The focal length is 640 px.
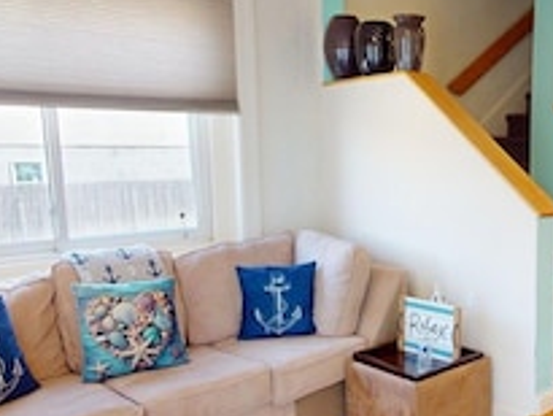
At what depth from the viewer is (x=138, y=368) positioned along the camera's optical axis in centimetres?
277

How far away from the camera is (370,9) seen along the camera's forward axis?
4020mm

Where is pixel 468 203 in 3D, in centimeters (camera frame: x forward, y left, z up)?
(289, -90, 2)

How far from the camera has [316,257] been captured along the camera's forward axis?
325 centimetres

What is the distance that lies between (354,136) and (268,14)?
795mm

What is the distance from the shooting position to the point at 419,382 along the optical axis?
8.35 ft

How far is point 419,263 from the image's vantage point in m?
3.20

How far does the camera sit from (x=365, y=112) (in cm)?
348

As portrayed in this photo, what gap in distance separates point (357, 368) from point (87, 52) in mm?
1876

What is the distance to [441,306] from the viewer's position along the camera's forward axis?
110 inches

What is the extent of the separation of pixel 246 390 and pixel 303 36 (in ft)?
6.73

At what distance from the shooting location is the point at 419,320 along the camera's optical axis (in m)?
2.87

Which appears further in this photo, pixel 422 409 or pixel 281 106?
pixel 281 106

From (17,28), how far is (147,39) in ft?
1.73

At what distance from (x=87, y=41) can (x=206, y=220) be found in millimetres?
1031

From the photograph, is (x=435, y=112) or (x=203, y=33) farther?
(x=203, y=33)

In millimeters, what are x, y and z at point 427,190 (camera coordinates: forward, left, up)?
(3107, -759, 88)

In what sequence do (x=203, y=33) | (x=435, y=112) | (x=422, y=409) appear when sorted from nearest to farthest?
(x=422, y=409)
(x=435, y=112)
(x=203, y=33)

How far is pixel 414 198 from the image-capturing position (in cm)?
320

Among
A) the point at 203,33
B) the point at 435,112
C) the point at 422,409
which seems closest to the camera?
the point at 422,409

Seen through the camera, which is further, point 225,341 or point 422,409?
point 225,341

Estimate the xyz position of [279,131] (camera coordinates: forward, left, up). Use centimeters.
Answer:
(376, -6, 43)

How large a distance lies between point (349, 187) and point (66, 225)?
139cm
